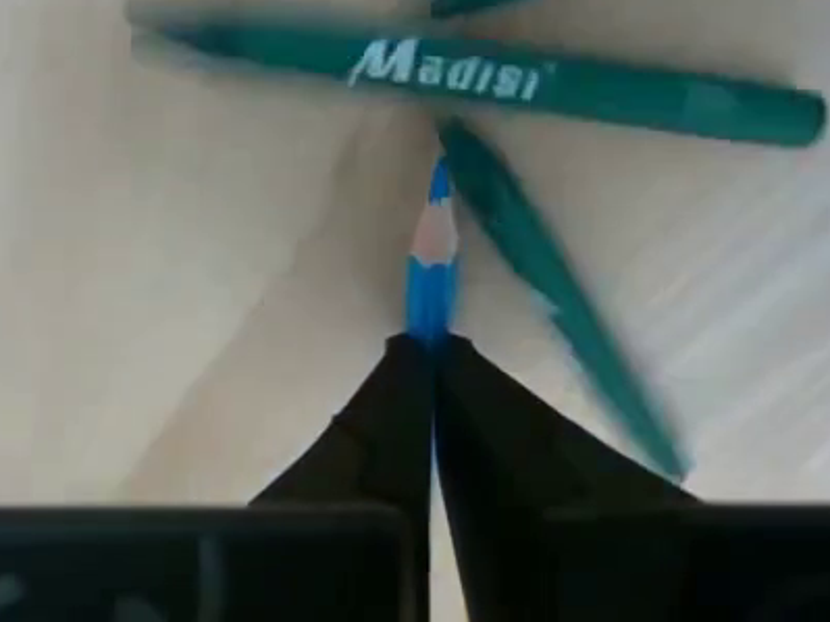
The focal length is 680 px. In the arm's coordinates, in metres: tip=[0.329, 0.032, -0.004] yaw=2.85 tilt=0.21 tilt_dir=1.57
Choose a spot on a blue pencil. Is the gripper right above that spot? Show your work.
Blue pencil: pixel (425, 269)
Going straight down, the gripper lands at: (427, 350)
Offset right in the image ≈ -0.002 m
Offset up in the image ≈ 0.019 m
Image right, in the arm's axes = (cos(yaw), sin(yaw)) = (cos(2.85), sin(2.85)) = (-0.958, 0.287)
Image up, in the arm's axes = (-sin(yaw), cos(yaw)) = (-0.287, -0.958)
Move = offset right × image right + offset up × image up = -0.002 × (-0.958, 0.287) + 0.019 × (-0.287, -0.958) = (-0.004, -0.019) m
New position = tip + move = (0.329, 0.032) + (-0.004, -0.019) = (0.325, 0.013) m
Length of the move = √((-0.004)² + (-0.019)²) = 0.019 m
Lined up (within 0.02 m)? 0.019 < 0.02, so yes
